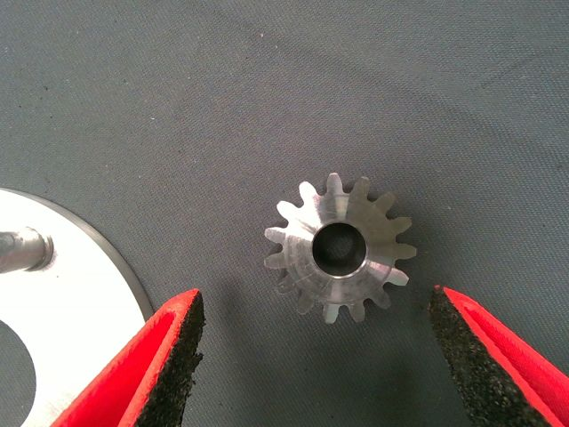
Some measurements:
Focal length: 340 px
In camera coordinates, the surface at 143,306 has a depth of 119 mm.
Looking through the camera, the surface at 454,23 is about 114 mm away.
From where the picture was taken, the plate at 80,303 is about 117 mm away.
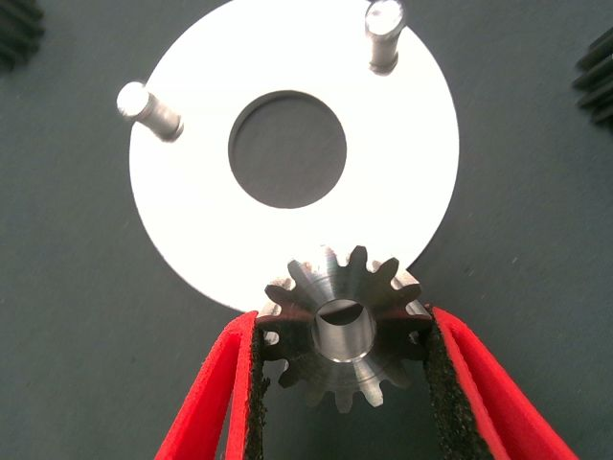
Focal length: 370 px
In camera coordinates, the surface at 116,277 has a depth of 159 mm.
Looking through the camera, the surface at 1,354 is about 163 mm away.
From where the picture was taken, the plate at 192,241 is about 150 mm away.
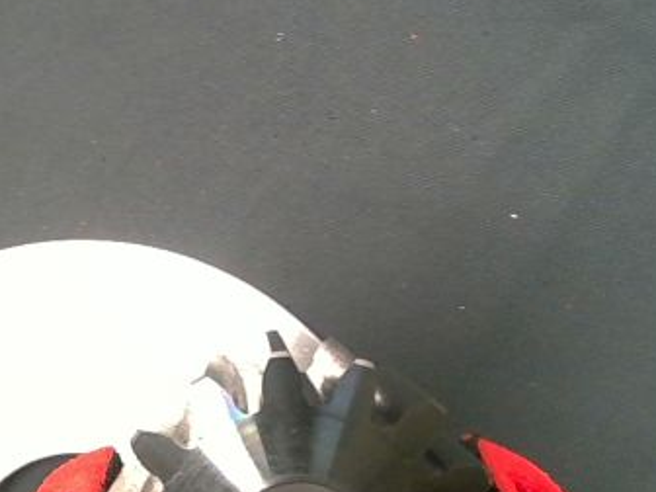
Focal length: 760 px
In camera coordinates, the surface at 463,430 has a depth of 154 mm.
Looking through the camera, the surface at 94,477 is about 81 mm away.
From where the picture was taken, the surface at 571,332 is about 156 mm away.
